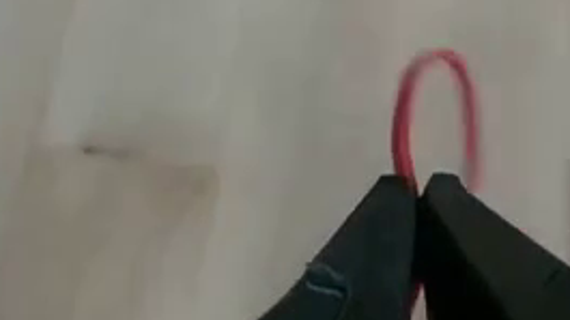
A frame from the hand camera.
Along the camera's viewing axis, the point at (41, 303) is 16.5cm out.
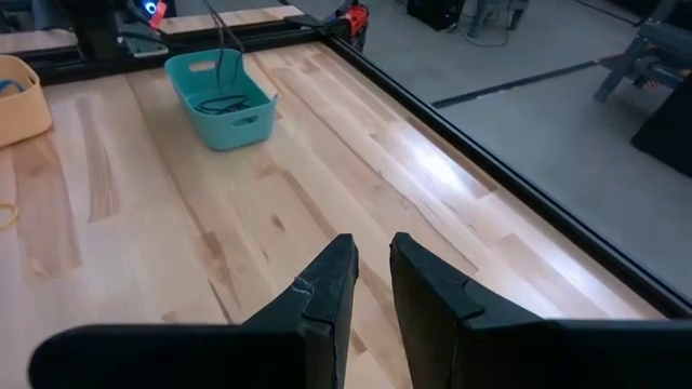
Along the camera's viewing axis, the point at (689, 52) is 212.5cm out.
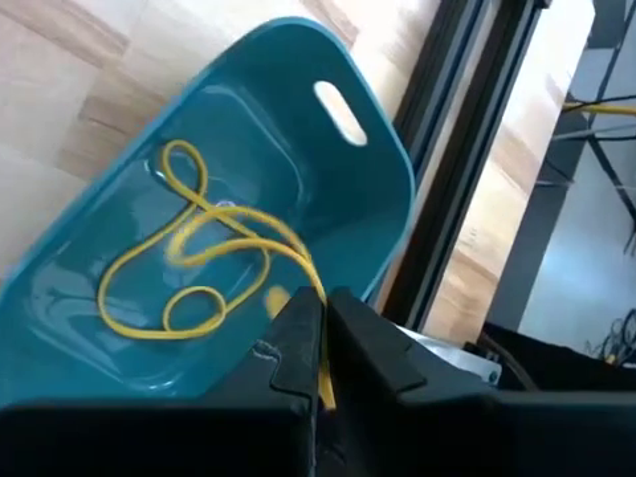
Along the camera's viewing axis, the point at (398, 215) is 19.7cm out.
